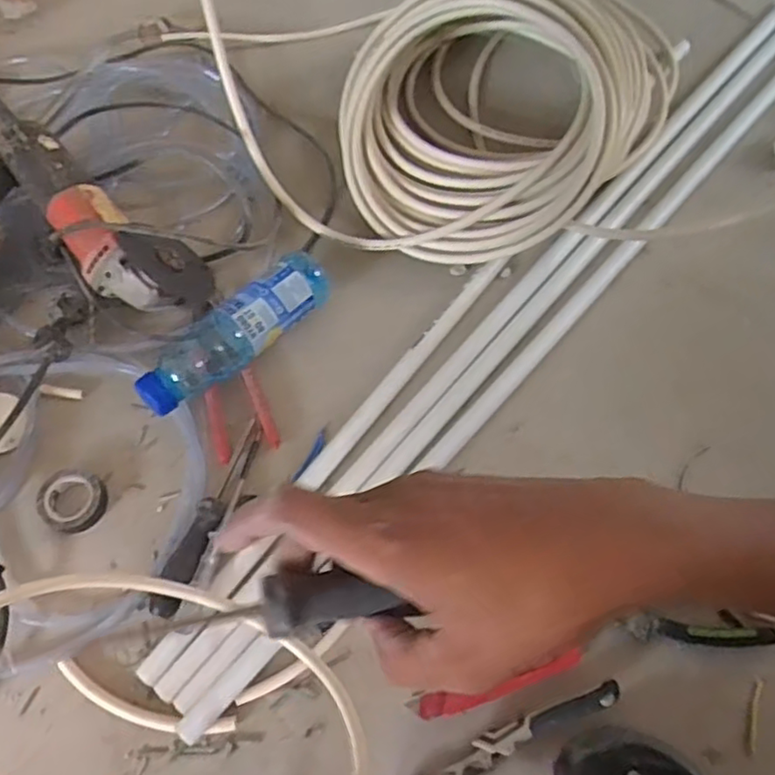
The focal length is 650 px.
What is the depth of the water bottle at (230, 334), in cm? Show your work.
Edges: (144, 404), (321, 267)
Actual size ≈ 22.0 cm
Size in the image = √((321 − 144)² + (404 − 267)²) = 224 px
Depth = focal length × actual size / size in the image = 650 × 22.0 / 224 = 63.8 cm
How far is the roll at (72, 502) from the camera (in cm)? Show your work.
Edges: (36, 502), (108, 502)
Actual size ≈ 6.7 cm
Size in the image = 108 − 36 = 72 px
Depth = focal length × actual size / size in the image = 650 × 6.7 / 72 = 60.5 cm
